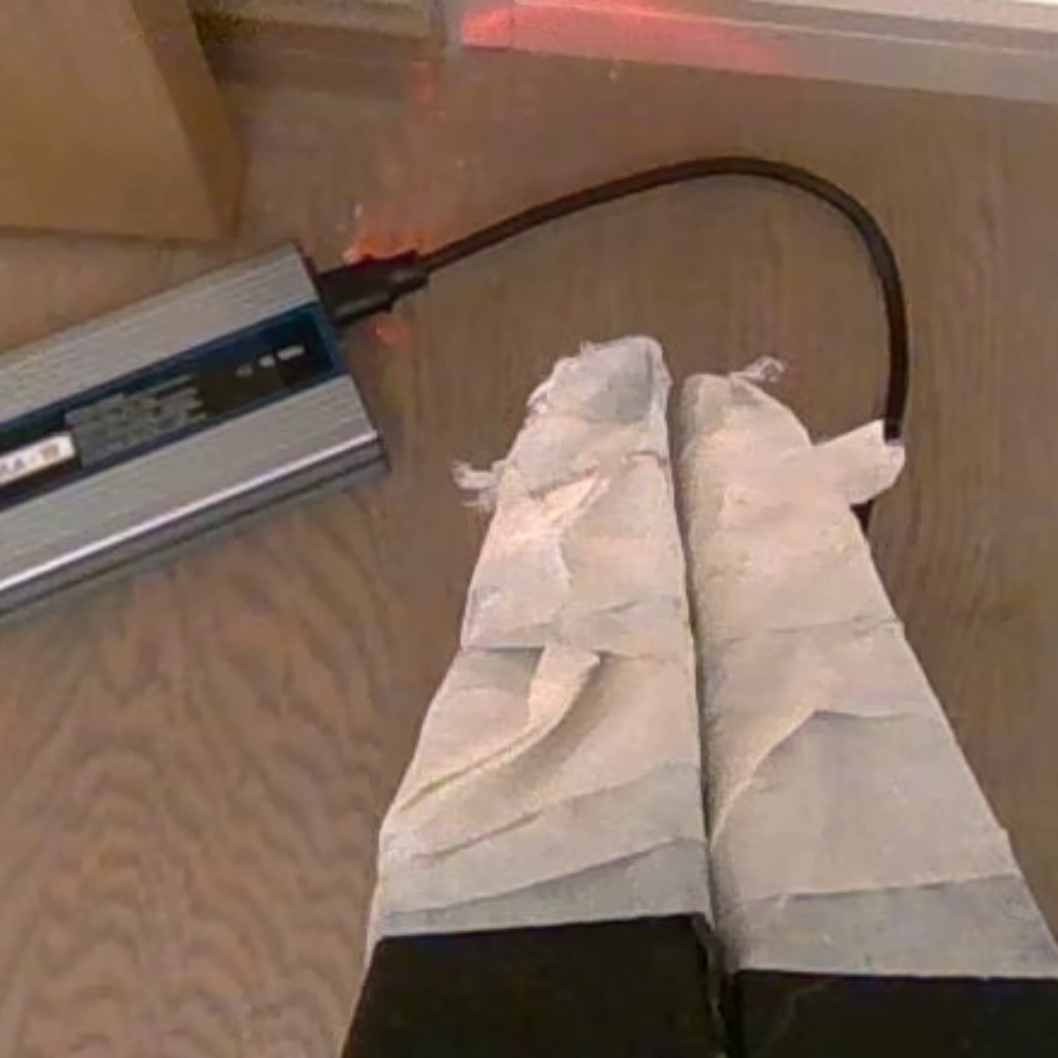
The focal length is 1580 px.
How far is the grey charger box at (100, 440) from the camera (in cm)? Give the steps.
Physical size ≈ 11.4 cm
Endpoints: (59, 334), (148, 562)
Size in the image = √((148 - 59)² + (562 - 334)²) = 245 px
Depth = focal length · physical size / size in the image = 1580 · 11.4 / 245 = 73.5 cm
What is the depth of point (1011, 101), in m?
0.820
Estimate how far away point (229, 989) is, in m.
0.695
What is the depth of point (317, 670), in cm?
73.4
